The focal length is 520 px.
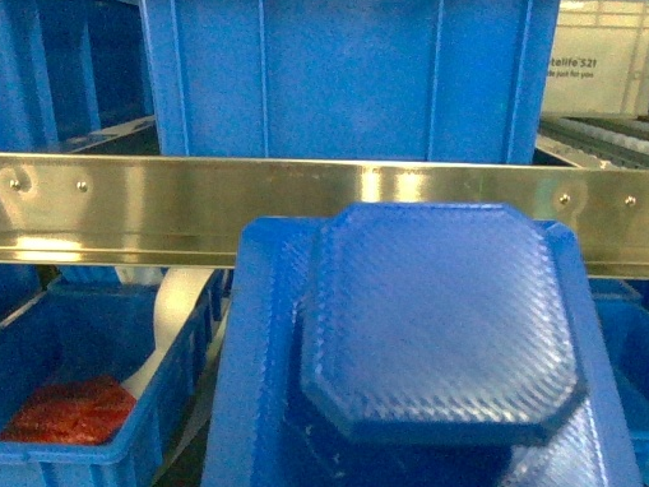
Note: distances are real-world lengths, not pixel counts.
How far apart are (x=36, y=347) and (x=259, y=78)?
870 millimetres

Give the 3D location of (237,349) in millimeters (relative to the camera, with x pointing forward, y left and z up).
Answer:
(67, 11, -14)

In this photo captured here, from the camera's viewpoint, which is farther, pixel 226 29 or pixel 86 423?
pixel 86 423

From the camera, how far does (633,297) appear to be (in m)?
1.096

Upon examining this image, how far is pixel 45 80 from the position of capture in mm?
462

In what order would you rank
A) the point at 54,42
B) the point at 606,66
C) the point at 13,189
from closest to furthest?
the point at 13,189 → the point at 54,42 → the point at 606,66

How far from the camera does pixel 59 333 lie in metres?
1.099

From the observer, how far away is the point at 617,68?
104.0 centimetres

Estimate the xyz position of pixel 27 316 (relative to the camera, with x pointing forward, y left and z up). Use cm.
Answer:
(100.5, 57.1, -14.2)

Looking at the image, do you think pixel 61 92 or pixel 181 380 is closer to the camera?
pixel 61 92

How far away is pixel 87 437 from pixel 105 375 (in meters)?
0.229

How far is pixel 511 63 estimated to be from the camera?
40.5cm

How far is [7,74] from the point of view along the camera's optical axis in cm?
43.3

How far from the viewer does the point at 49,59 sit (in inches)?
18.27

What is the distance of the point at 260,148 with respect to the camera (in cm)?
43.5

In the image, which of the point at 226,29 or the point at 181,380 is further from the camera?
the point at 181,380

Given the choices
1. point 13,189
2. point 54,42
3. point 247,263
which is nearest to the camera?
point 247,263

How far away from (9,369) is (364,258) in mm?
1075

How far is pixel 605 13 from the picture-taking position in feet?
3.299

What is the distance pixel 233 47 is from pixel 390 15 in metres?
0.122

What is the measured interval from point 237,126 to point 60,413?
0.743 metres

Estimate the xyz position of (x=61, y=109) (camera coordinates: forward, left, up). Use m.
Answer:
(0.494, 0.245, 0.125)

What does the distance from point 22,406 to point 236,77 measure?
2.804ft
